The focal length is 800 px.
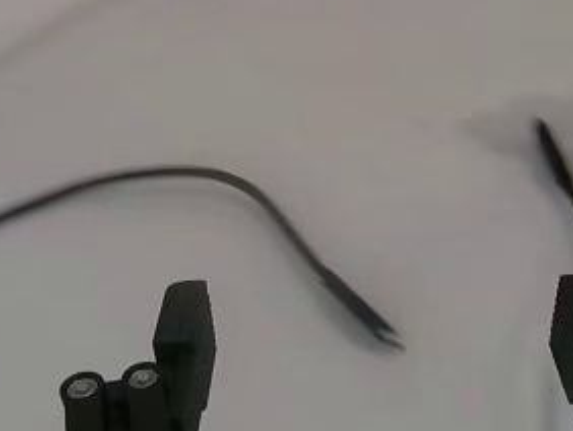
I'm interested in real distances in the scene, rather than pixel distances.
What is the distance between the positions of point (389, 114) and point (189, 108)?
0.106 metres

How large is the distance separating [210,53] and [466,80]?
0.492ft

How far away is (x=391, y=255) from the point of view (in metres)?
0.314

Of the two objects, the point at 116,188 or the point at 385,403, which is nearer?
the point at 385,403

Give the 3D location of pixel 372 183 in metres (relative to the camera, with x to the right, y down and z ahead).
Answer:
(0.038, -0.014, 0.348)

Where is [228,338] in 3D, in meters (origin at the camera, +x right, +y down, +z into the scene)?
(-0.021, 0.046, 0.301)

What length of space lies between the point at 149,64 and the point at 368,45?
0.126 meters

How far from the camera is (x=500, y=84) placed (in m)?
0.383

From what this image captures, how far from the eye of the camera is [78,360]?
1.013 feet

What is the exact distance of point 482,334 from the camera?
278 millimetres

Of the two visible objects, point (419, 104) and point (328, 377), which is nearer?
point (328, 377)

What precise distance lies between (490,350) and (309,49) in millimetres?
225

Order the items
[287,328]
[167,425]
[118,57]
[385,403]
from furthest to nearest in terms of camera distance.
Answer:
[118,57] → [287,328] → [385,403] → [167,425]

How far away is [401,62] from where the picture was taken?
41.4 cm

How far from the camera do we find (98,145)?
1.356ft

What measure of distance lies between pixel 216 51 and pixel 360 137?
127 millimetres

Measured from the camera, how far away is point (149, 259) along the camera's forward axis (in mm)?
343

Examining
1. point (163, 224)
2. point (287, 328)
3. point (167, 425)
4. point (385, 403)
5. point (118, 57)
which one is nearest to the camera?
point (167, 425)

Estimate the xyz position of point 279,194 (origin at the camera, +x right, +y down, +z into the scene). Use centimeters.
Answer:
(-0.3, -0.9, 35.6)

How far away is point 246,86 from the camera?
1.398 feet

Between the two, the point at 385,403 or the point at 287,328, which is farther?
the point at 287,328

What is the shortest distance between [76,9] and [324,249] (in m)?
0.304

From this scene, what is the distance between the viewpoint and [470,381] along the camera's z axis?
265 millimetres
